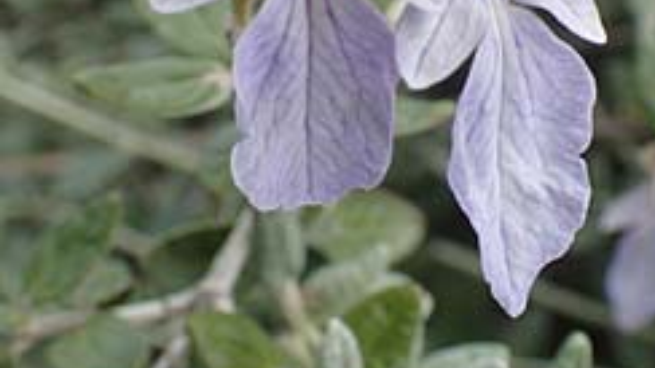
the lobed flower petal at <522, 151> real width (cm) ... 0.7
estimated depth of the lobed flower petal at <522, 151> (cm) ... 13.3
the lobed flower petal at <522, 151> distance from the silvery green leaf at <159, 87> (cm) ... 4.8
